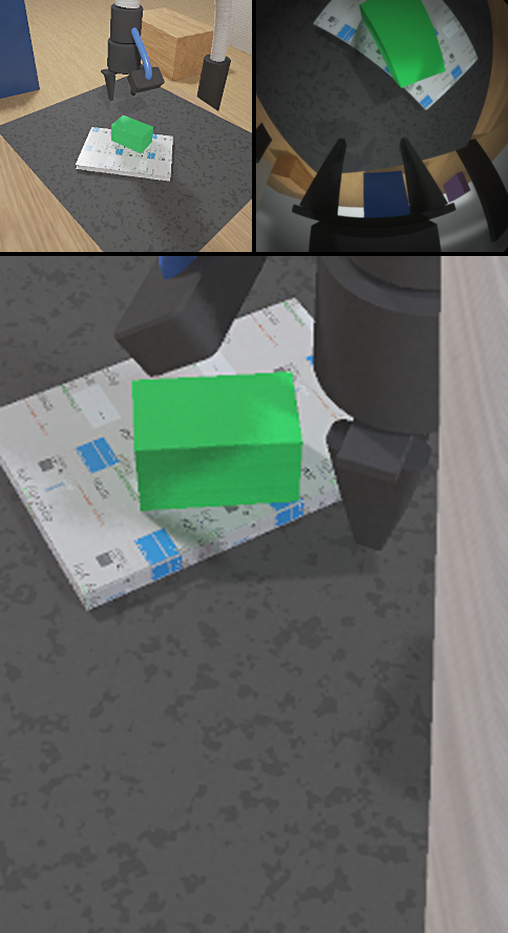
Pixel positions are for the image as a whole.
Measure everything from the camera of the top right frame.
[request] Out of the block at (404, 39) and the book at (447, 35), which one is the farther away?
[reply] The book
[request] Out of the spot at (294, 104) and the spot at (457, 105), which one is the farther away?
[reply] The spot at (457, 105)
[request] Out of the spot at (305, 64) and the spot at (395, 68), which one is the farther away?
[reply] The spot at (305, 64)
